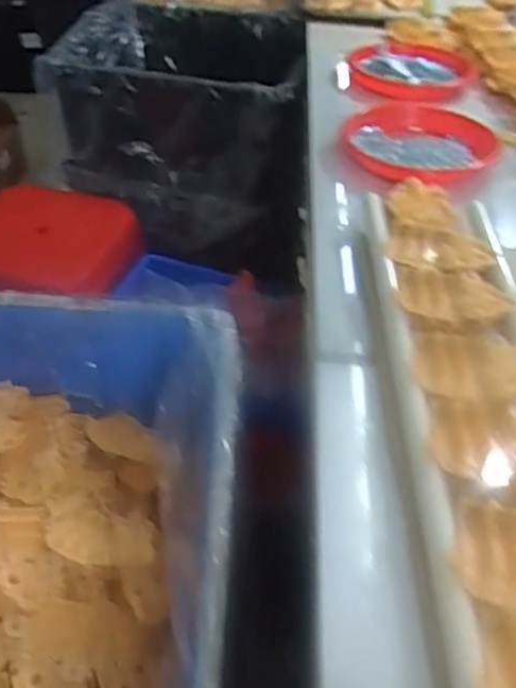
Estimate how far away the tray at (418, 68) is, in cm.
97.7
